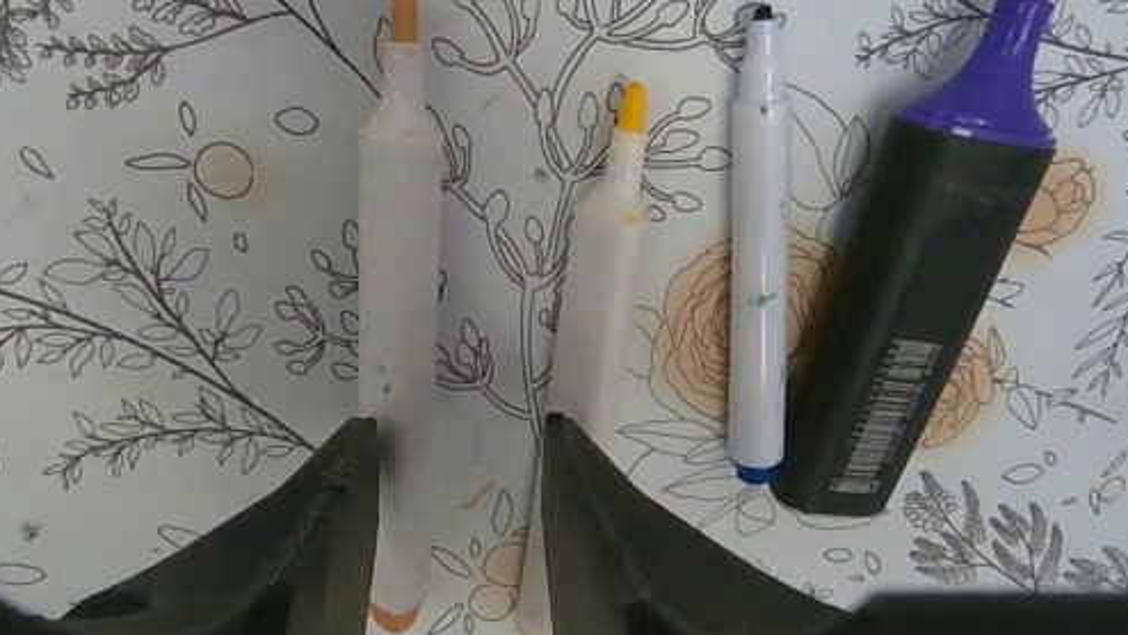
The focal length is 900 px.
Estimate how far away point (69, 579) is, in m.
0.165
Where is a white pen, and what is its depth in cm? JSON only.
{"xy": [759, 110], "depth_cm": 14.0}
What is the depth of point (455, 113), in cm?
14.0
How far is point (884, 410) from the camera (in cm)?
15.9
